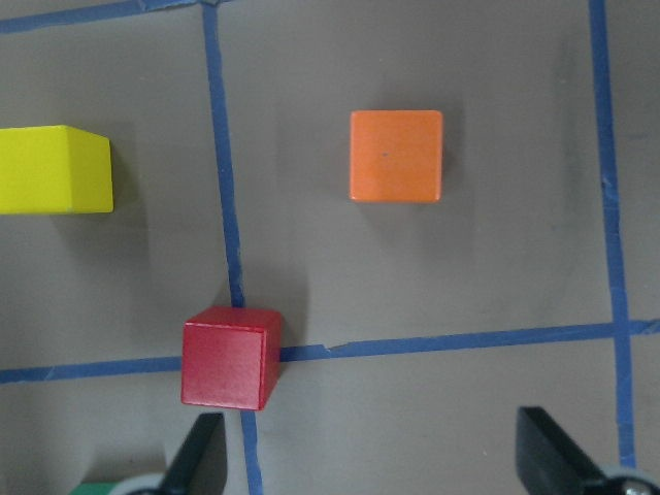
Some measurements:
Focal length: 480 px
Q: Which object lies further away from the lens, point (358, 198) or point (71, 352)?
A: point (71, 352)
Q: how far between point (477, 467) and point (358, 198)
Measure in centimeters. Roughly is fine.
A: around 20 cm
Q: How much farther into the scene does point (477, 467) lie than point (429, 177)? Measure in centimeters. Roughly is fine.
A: around 6 cm
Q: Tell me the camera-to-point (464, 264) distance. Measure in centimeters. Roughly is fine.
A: around 31 cm
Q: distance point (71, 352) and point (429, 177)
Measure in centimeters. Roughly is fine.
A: around 27 cm
